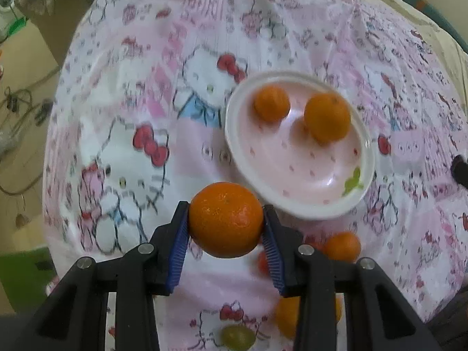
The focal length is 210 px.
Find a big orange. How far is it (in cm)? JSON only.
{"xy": [226, 216], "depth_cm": 10.0}
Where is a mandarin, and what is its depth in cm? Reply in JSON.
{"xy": [272, 104], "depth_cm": 23.2}
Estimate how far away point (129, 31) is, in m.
0.262
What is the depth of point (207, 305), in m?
0.155
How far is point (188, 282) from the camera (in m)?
0.161
